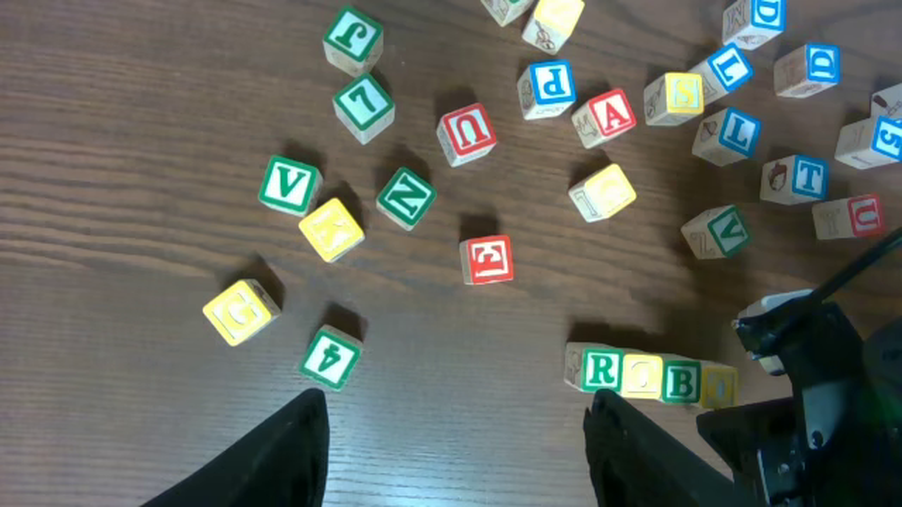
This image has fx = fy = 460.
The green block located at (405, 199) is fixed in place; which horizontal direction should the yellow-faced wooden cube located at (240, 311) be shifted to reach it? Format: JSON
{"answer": "right"}
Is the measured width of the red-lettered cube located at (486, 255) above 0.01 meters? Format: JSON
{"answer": true}
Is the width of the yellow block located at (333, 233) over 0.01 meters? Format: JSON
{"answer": true}
